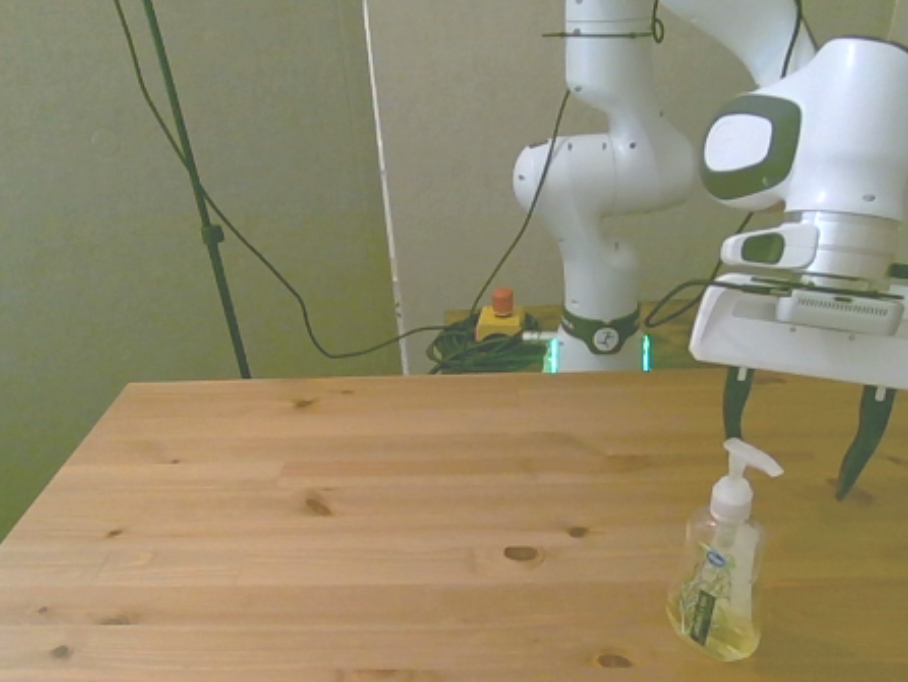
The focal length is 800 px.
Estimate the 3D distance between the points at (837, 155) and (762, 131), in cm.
6.5
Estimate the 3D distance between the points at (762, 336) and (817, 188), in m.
0.117
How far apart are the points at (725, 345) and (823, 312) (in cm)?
7.7
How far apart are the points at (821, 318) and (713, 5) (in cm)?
32.9
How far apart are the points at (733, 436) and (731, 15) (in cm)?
40.1
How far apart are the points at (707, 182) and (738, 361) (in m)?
0.157
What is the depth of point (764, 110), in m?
0.620
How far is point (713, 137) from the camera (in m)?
0.665
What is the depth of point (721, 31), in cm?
76.2
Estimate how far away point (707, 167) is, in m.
0.669
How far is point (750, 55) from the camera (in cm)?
76.7
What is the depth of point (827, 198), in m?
0.592
